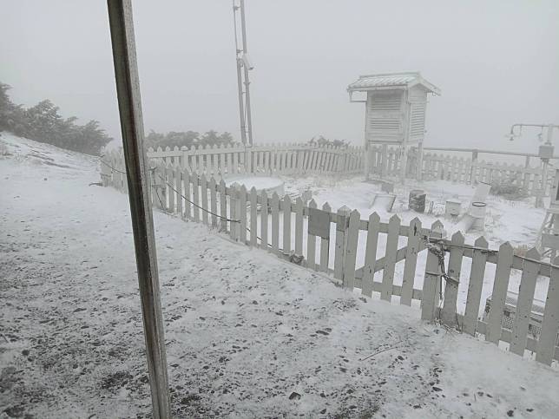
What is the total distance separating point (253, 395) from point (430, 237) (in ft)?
6.73

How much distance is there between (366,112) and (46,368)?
12.7m

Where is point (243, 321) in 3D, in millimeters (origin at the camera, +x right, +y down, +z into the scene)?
(-325, 1009, 3299)

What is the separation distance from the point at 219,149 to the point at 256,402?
970 centimetres

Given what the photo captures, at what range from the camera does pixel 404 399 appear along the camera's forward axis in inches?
94.8

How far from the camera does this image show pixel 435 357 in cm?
289

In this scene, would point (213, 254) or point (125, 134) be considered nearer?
point (125, 134)

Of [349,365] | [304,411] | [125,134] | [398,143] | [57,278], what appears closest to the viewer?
[125,134]

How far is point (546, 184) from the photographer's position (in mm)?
10906

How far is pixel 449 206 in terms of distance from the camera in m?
8.59

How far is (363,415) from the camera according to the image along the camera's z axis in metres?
2.25

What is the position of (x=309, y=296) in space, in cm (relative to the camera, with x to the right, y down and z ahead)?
(31, 91, 383)

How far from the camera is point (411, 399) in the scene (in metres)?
2.41

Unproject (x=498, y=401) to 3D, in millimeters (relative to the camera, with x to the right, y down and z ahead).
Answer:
(1453, 1272, 2428)

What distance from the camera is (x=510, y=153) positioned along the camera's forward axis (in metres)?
11.9

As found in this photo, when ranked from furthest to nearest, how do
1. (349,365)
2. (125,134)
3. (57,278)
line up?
1. (57,278)
2. (349,365)
3. (125,134)

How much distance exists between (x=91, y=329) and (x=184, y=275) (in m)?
1.26

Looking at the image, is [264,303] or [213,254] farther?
[213,254]

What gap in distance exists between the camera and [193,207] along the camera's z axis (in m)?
6.28

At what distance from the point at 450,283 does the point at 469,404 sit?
1.11m

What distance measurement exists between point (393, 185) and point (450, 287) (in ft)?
29.5

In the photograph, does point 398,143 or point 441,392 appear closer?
point 441,392

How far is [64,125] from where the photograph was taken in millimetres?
14227
